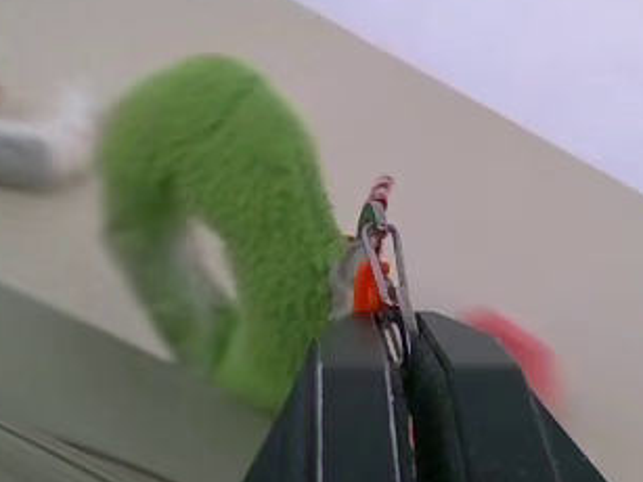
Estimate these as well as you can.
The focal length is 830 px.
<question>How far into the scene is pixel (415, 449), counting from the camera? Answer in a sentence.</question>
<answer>By my estimate, pixel (415, 449) is 7.5 centimeters from the camera.</answer>
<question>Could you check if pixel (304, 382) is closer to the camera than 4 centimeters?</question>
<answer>no</answer>
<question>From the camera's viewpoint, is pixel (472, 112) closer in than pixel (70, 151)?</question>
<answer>no</answer>
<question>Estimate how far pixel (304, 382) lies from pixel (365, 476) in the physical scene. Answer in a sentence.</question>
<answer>The distance from pixel (365, 476) to pixel (304, 382) is 1.4 centimeters.</answer>
